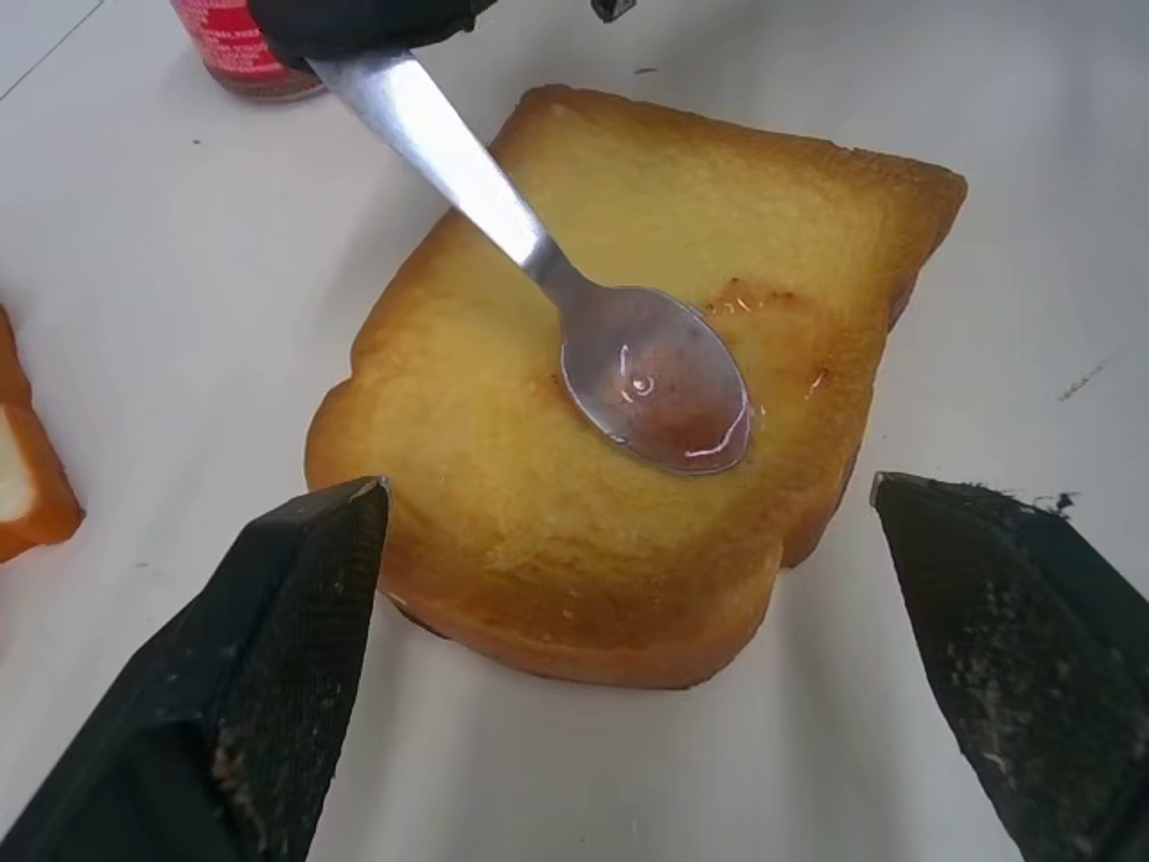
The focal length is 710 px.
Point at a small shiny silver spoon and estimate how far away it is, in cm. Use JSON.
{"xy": [652, 376], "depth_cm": 13.0}
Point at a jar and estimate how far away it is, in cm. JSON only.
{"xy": [234, 49], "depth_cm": 21.8}
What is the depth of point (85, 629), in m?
0.15
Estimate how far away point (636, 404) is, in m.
0.13
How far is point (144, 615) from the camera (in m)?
0.15
